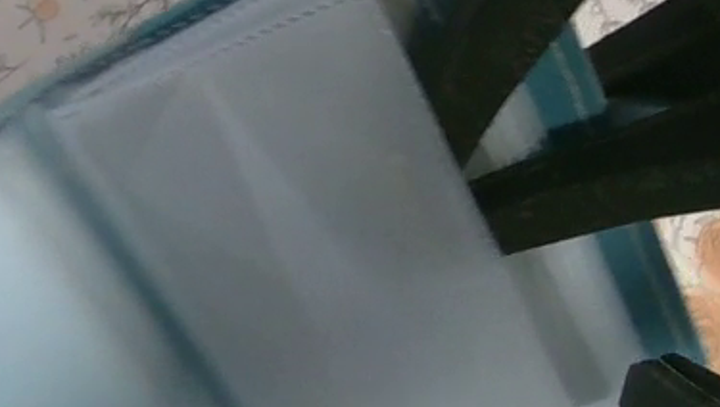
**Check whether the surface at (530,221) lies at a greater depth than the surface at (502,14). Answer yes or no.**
yes

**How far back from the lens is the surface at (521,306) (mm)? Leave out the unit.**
129

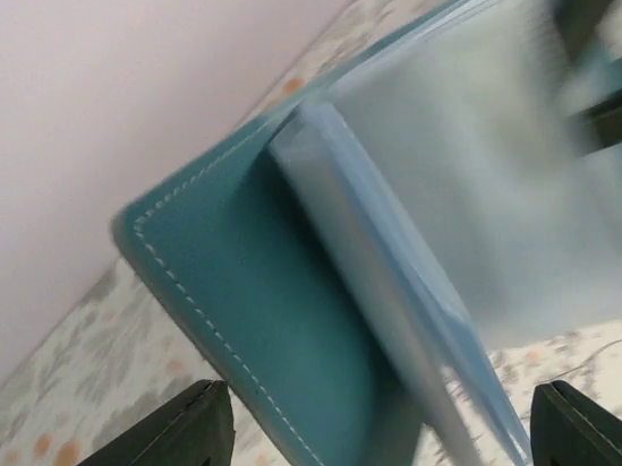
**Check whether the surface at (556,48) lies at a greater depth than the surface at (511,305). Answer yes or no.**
no

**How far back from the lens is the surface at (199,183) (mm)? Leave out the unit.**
100

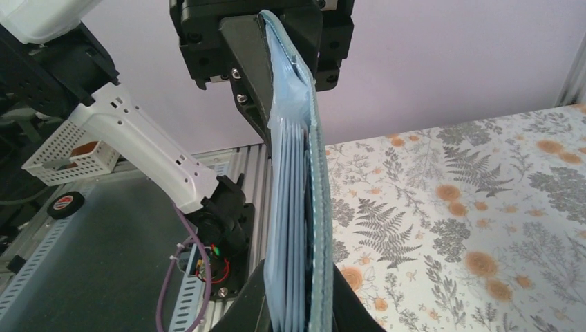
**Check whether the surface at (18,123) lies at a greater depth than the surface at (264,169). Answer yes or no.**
yes

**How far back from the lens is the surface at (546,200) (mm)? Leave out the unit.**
495

